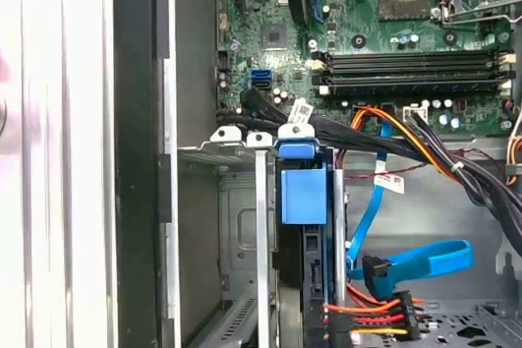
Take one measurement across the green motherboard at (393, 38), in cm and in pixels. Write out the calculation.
True size ≈ 24.2 cm
Opposite edges: (218, 38), (511, 38)
Size in the image = 511 − 218 = 293 px
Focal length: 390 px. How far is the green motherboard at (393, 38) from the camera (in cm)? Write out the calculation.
Distance = focal length × true size ÷ size in the image = 390 × 24.2 ÷ 293 = 32.2 cm
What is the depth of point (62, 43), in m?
0.363
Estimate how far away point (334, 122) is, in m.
0.255
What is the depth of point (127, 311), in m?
0.174
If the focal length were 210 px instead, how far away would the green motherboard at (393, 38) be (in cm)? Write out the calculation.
Distance = focal length × true size ÷ size in the image = 210 × 24.2 ÷ 293 = 17.3 cm
